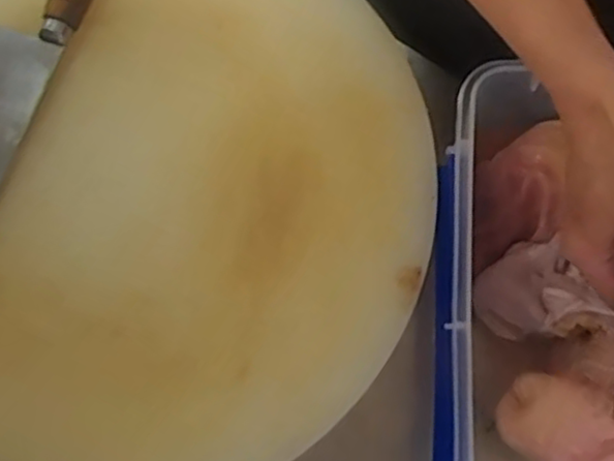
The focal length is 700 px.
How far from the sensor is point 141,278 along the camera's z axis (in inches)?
18.92

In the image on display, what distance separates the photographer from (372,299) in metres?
0.470

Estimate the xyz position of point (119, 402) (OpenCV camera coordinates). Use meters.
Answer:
(-0.118, 0.108, 0.460)

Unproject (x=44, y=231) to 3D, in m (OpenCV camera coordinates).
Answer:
(-0.178, -0.001, 0.489)

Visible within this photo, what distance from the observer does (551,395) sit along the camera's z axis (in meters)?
0.414

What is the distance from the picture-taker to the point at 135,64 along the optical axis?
51.0 cm

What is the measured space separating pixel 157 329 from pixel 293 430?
109mm

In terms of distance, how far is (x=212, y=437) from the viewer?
45.2cm

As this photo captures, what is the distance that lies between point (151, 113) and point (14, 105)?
0.093 meters

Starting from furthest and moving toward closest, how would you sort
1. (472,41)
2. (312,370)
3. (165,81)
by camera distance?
(472,41) → (165,81) → (312,370)

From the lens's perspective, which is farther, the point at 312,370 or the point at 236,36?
the point at 236,36

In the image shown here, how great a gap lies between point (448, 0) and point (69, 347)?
41.0 centimetres

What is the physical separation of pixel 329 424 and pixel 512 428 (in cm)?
11.5

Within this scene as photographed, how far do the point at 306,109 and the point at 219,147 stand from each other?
68 millimetres

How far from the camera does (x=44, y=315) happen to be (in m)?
0.480

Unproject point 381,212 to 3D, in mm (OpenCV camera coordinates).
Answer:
(52, -13, 484)

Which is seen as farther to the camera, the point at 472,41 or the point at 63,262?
the point at 472,41

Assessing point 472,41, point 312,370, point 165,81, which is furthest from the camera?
point 472,41

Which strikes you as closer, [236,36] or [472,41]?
[236,36]

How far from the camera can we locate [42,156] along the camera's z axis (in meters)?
0.493

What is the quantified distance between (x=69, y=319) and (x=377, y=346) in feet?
0.670

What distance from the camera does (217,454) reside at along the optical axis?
451 millimetres

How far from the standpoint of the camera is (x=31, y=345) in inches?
18.69
